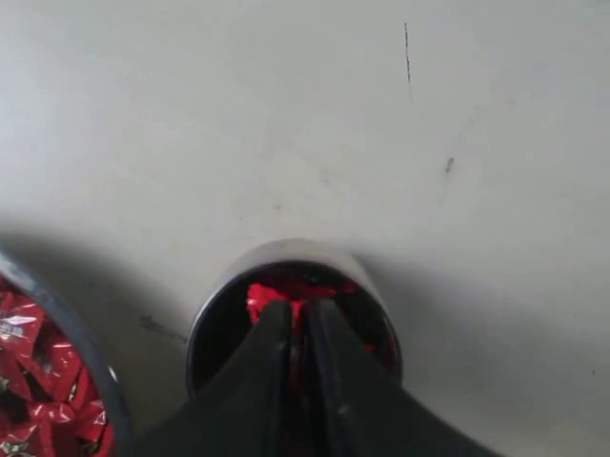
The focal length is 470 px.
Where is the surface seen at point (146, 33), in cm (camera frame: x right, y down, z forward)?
(-7.4, -8.2, 22.2)

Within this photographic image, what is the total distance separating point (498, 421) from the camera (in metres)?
0.22

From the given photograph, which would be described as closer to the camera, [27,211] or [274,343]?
[274,343]

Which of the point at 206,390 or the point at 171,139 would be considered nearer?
the point at 206,390

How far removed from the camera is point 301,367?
11.3 centimetres

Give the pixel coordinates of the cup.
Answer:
[287, 249]

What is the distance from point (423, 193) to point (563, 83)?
82mm

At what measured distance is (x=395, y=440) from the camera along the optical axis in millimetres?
62

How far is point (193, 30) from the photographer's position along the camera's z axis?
0.22 metres

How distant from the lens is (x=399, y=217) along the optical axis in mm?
219

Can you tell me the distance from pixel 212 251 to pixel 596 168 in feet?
0.60

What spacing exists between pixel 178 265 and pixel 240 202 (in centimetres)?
4.1

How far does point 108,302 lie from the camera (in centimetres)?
22.0

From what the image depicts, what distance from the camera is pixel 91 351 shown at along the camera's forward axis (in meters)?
0.18

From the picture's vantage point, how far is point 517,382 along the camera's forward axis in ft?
0.71

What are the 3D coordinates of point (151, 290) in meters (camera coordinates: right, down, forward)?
(-0.071, 0.038, 0.220)

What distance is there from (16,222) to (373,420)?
21.1 cm

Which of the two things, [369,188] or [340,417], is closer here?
[340,417]
